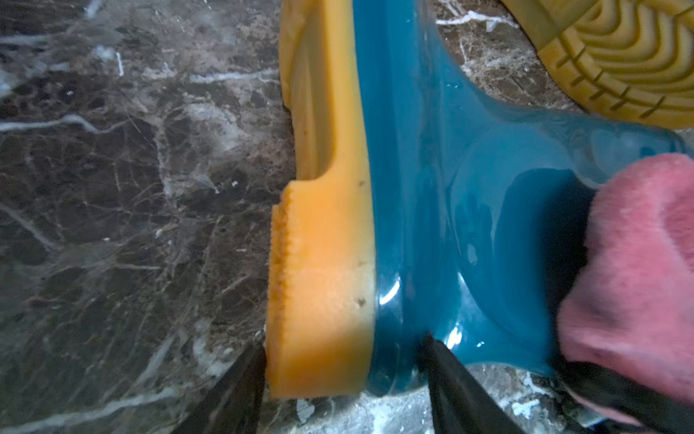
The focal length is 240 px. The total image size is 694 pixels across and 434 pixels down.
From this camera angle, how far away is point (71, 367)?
9.8 centimetres

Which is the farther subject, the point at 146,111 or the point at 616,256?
the point at 146,111

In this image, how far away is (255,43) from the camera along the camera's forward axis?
0.468 ft

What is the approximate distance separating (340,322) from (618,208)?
0.128m

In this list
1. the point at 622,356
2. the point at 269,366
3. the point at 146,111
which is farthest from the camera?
the point at 146,111

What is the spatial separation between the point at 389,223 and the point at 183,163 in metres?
0.109

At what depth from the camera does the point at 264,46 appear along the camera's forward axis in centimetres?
14.4

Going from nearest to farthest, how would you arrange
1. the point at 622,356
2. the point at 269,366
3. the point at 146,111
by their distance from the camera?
the point at 269,366 < the point at 622,356 < the point at 146,111

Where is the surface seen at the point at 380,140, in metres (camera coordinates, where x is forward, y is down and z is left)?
(0.078, -0.023, -0.012)

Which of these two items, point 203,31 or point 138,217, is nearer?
point 138,217

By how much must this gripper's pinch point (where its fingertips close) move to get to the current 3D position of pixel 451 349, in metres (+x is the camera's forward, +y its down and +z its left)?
(0.002, 0.000, -0.043)

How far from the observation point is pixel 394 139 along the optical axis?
0.078m

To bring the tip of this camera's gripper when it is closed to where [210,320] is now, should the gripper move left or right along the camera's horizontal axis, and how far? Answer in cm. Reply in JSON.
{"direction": "left", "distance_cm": 6.2}

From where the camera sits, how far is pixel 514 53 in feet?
0.642

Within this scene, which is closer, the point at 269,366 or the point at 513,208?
the point at 269,366

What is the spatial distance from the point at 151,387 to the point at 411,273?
0.389ft

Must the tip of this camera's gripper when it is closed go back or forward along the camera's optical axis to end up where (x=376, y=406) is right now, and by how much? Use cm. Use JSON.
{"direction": "forward", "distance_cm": 2.9}

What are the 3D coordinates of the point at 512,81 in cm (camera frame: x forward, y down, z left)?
(19.0, -9.9, -13.2)

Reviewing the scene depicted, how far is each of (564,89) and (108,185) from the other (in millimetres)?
314

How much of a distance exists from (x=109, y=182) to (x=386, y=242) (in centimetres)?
13.0

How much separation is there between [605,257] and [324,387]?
0.411ft

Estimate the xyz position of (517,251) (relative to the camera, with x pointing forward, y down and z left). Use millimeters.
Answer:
(112, 15, -80)

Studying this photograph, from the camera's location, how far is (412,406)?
128mm

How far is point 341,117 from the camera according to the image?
0.077 meters

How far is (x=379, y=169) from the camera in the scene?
77mm

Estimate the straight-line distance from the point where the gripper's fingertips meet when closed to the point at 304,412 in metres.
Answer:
0.046

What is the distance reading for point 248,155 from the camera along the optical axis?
0.130 metres
